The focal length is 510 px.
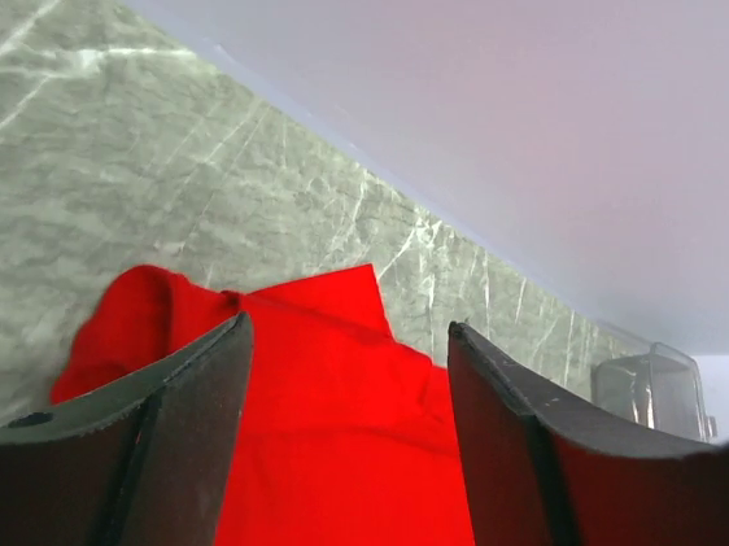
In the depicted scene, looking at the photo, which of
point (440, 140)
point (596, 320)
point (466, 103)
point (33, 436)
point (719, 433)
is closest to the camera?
point (33, 436)

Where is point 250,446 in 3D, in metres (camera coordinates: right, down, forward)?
(-0.065, 0.100, 0.292)

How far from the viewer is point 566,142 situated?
0.36m

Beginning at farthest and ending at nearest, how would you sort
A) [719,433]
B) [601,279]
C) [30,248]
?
[719,433]
[601,279]
[30,248]

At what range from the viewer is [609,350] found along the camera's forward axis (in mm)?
798

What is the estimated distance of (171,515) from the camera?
0.09 m

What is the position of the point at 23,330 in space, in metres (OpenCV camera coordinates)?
(-0.151, 0.025, 0.225)

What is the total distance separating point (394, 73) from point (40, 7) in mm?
192

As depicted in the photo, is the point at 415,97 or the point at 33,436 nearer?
the point at 33,436

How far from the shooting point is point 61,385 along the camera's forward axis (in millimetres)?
221

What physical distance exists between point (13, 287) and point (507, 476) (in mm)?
228

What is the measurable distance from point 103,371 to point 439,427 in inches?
10.94

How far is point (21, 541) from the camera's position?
0.188 ft

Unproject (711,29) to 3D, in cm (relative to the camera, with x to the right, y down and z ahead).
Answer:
(17.9, -12.6, 25.7)

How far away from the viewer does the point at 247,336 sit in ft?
0.47

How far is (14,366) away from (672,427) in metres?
0.81

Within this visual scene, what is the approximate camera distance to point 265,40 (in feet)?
0.99

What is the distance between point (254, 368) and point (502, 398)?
0.22 m

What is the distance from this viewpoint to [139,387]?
9.1 cm

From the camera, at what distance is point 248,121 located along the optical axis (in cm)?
33.2

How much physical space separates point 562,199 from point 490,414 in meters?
0.38

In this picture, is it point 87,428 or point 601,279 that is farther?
point 601,279
